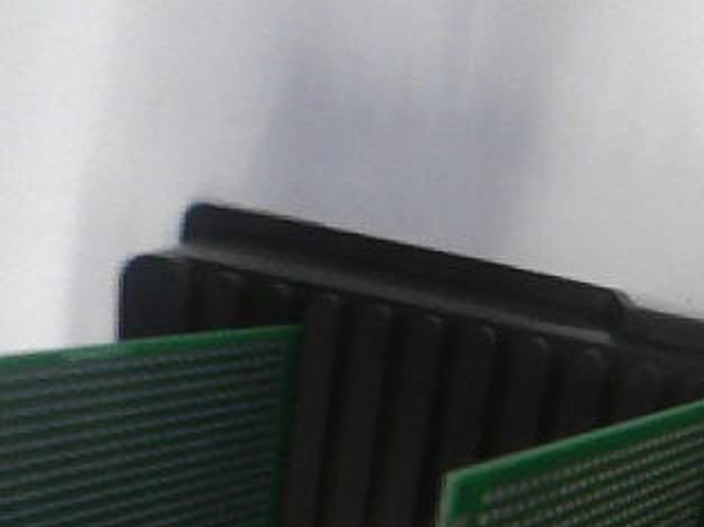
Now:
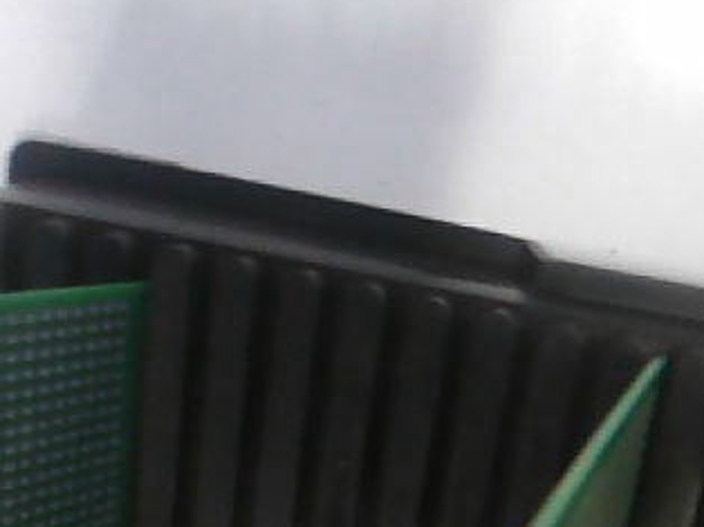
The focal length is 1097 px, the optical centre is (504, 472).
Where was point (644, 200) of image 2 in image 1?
out of view
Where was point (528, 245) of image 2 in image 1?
[616, 295]
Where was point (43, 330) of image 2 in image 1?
[219, 363]
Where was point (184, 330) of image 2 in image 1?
[327, 365]
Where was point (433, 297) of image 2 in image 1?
[535, 339]
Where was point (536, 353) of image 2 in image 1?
[621, 388]
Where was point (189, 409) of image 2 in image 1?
[328, 430]
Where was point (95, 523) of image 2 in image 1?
[249, 524]
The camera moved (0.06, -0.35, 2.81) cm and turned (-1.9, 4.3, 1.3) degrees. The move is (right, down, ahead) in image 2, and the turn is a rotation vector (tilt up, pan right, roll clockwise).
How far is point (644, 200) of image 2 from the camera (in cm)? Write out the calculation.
Same point in image 1: out of view, so can't triangulate
Depth ~ 18.0 cm
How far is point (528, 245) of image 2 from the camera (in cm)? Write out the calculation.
Same point in image 1: (616, 295)
Lens distortion: small
Corrected for the turn = (616, 295) rotated by (1.9, -4.3, -1.3) degrees = (529, 257)
Disparity in y = 257 - 245 = 12 px
Pixels from centre = 257 - 472 = -215 px
Depth = (focal length * move down - pixels from centre * move ahead) / disparity = (1097 * (-0.35) - (-215) * 2.81) / 12 = (-383.95 - (-604.15)) / 12 = 220.2 / 12 = 18.3 cm
